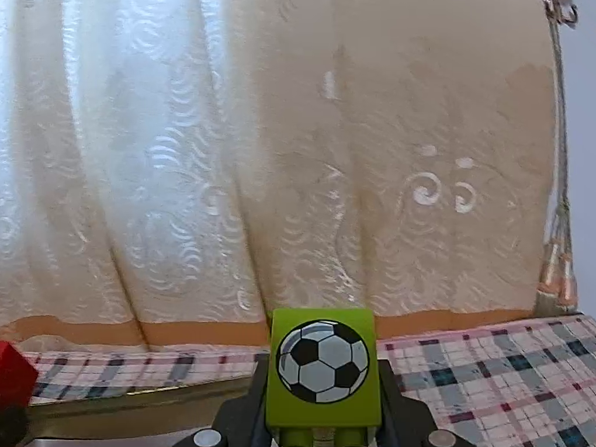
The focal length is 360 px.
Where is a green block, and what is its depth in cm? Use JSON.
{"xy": [324, 395], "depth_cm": 9.4}
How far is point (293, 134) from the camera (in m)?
0.289
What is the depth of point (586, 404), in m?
0.236
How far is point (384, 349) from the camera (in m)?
0.350
